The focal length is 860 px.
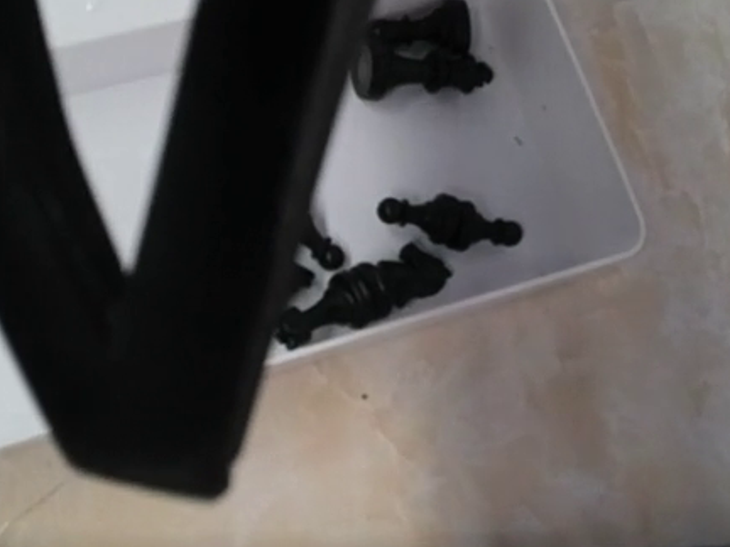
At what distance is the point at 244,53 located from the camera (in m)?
0.062

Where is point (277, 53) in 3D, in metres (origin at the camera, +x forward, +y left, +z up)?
(0.062, 0.006, 0.016)

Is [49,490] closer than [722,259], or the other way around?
[49,490]

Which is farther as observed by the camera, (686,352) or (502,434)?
(686,352)

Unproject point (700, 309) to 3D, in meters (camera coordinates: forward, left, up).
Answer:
(0.293, -0.117, -0.013)

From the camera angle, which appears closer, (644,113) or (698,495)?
(698,495)

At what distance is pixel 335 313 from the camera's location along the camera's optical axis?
24.4cm

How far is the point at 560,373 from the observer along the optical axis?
0.274 meters

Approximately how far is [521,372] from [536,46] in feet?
0.344

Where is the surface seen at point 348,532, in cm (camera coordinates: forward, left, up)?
(24.6, 0.4, -7.6)

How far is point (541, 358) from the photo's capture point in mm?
274

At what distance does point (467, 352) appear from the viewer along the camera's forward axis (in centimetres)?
26.8

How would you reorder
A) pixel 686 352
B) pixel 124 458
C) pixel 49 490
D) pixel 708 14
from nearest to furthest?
1. pixel 124 458
2. pixel 49 490
3. pixel 686 352
4. pixel 708 14

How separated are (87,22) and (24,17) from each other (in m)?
0.199

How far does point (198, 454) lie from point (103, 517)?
6.93 inches

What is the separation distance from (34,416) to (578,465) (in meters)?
0.167

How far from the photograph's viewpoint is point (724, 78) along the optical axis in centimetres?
32.0

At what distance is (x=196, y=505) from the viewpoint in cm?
23.7

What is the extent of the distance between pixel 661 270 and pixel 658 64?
0.263 ft

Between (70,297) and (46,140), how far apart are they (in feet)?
0.049

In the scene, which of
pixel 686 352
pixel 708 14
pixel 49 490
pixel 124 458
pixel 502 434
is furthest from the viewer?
pixel 708 14

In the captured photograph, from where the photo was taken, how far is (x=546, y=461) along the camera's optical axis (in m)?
0.266

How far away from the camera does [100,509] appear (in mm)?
230
